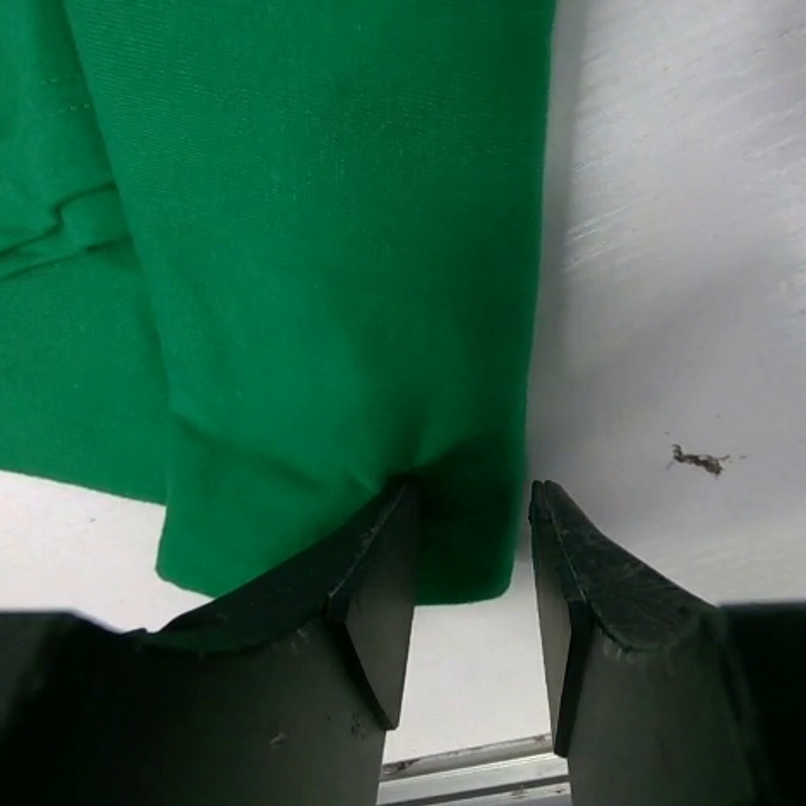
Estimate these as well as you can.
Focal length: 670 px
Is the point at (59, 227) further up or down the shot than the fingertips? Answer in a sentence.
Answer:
The point at (59, 227) is further up in the shot.
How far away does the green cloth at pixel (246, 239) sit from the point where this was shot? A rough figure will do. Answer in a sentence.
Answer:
The scene depth at the green cloth at pixel (246, 239) is 13 centimetres.
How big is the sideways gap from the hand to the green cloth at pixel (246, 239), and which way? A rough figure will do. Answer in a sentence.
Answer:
Measured left/right from the fingertips, the green cloth at pixel (246, 239) sits 4 centimetres to the left.
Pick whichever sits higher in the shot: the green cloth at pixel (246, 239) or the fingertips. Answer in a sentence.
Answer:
In the shot, the green cloth at pixel (246, 239) appears higher than the fingertips.
